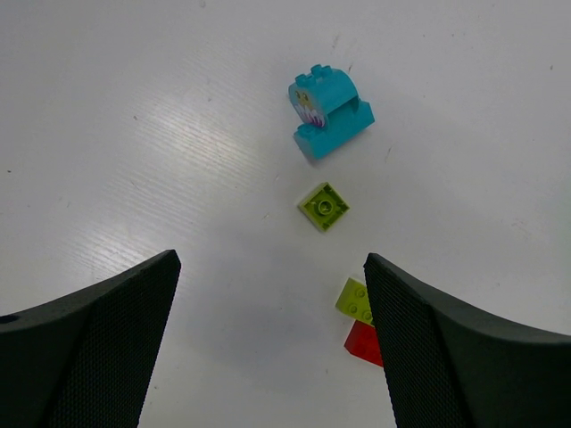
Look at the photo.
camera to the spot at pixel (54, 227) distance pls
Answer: 11.5 inches
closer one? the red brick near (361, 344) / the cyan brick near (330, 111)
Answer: the cyan brick
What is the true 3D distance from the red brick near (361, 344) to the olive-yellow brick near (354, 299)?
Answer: 1.7 inches
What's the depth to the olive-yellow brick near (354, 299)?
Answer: 12.7 inches
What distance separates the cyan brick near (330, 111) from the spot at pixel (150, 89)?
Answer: 6.2 inches
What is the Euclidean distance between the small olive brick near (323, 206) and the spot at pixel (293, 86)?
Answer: 4.2 inches
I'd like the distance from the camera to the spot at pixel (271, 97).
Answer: 12.5 inches
